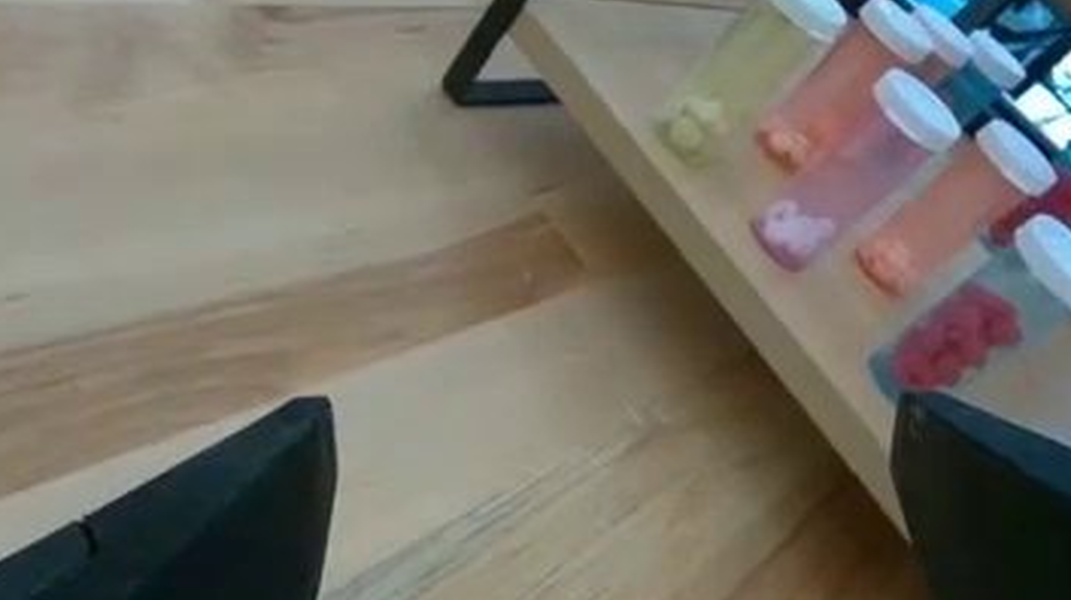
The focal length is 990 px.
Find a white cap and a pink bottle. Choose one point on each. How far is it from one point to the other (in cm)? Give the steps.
White cap: at (1066, 271), depth ≈ 24.9 cm
Pink bottle: at (902, 134), depth ≈ 26.9 cm
Difference across the image ≈ 5.1 cm
Depth difference = 26.9 − 24.9 = 2.0 cm
Total distance = √(difference across the image² + depth difference²) = √(5.1² + 2.0²) = 5.5 cm
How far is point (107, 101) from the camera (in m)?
0.25
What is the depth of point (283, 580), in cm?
8.9
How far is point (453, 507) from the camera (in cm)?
22.9
